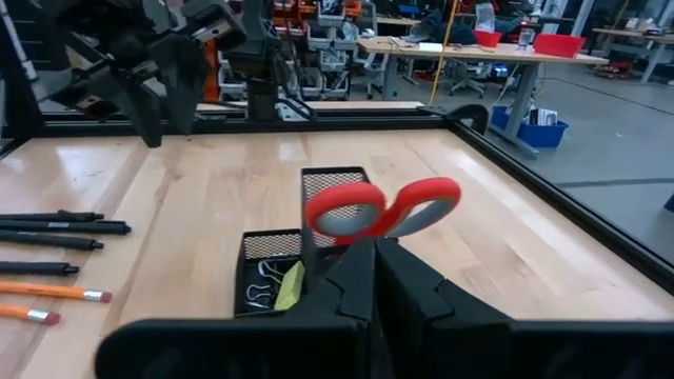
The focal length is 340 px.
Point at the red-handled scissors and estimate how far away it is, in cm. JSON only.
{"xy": [377, 221], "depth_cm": 17.1}
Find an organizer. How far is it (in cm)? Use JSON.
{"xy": [272, 246], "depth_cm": 31.5}
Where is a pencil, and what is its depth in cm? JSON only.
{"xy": [15, 287], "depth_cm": 27.6}
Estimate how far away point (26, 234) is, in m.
0.33
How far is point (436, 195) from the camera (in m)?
0.15
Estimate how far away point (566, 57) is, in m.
2.45
